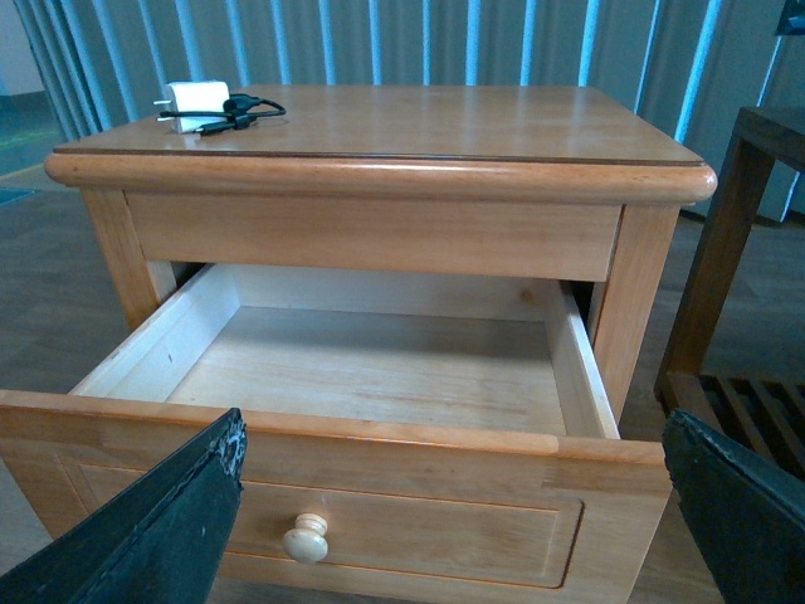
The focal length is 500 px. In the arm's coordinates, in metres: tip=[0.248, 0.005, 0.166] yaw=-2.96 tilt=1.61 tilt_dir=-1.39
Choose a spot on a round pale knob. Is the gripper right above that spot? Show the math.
Round pale knob: at (306, 539)
Where the gripper would land: below the picture
Gap right in the picture ≈ -0.065 m
Gap up in the picture ≈ 0.098 m
Picture right, in the arm's axes = (cos(yaw), sin(yaw)) = (cos(-2.96), sin(-2.96)) = (-0.984, -0.181)
Picture up, in the arm's axes = (-sin(yaw), cos(yaw)) = (0.181, -0.984)
Move = gap right × picture right + gap up × picture up = -0.065 × (-0.984, -0.181) + 0.098 × (0.181, -0.984) = (0.082, -0.085) m
New position = tip + move = (0.248, 0.005) + (0.082, -0.085) = (0.330, -0.080) m
Length of the move = √(0.082² + (-0.085)²) = 0.118 m
Lined up (within 0.02 m)? 0.118 ≥ 0.02, so no
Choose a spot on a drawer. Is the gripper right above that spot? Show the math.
Drawer: at (377, 365)
Where the gripper would land: below the picture
Gap right in the picture ≈ -0.039 m
Gap up in the picture ≈ 0.308 m
Picture right, in the arm's axes = (cos(yaw), sin(yaw)) = (cos(-2.96), sin(-2.96)) = (-0.984, -0.181)
Picture up, in the arm's axes = (-sin(yaw), cos(yaw)) = (0.181, -0.984)
Move = gap right × picture right + gap up × picture up = -0.039 × (-0.984, -0.181) + 0.308 × (0.181, -0.984) = (0.094, -0.296) m
New position = tip + move = (0.248, 0.005) + (0.094, -0.296) = (0.342, -0.291) m
Length of the move = √(0.094² + (-0.296)²) = 0.311 m
Lined up (within 0.02 m)? 0.311 ≥ 0.02, so no
